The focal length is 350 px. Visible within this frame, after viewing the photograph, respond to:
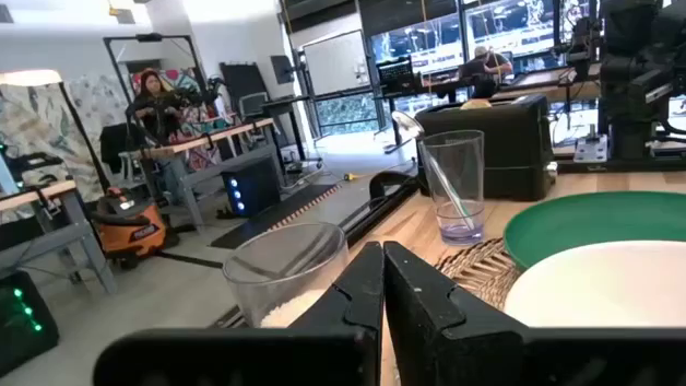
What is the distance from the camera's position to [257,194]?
3473 millimetres

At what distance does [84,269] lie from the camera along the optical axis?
2805 mm

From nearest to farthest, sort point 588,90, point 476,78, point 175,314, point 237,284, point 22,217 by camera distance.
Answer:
point 237,284 < point 588,90 < point 175,314 < point 22,217 < point 476,78

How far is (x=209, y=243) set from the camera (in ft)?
9.834

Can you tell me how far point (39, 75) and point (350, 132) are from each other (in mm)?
3705

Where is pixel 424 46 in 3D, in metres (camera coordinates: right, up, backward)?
(1.044, 1.879, -4.529)

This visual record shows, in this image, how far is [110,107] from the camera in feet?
14.075

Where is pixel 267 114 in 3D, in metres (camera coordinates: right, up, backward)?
(-0.897, 0.926, -4.196)

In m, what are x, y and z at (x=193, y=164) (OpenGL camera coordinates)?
(-1.473, 0.279, -3.509)

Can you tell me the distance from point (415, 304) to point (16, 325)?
102.55 inches

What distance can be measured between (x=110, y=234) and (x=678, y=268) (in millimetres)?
3233

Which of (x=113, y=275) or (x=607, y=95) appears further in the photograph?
(x=113, y=275)

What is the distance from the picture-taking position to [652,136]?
58.5 centimetres

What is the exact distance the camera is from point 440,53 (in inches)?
175.47

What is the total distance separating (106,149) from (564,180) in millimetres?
4254

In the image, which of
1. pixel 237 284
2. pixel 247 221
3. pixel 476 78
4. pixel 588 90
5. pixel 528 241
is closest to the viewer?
pixel 237 284

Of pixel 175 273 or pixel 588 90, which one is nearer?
pixel 588 90

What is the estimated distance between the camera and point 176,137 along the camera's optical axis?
3.345 m

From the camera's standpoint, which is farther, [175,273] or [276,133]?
[276,133]

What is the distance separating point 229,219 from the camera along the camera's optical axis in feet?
11.409

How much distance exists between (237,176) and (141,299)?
1.358 m

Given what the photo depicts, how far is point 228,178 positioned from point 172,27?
2.486 metres

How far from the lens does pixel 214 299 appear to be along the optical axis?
212.2 cm
